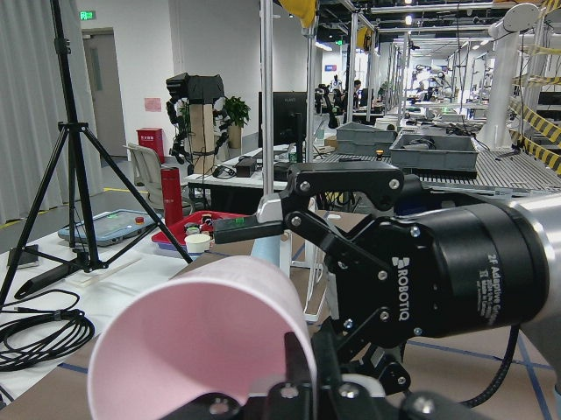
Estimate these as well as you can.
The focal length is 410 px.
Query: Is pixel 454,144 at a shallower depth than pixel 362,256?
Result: Nope
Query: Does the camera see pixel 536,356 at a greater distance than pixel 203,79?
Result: Nope
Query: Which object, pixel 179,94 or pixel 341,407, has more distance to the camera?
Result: Pixel 179,94
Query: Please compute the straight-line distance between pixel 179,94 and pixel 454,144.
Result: 61.6 in
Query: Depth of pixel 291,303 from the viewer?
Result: 6.2 in
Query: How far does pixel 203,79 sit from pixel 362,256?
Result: 85.4 in
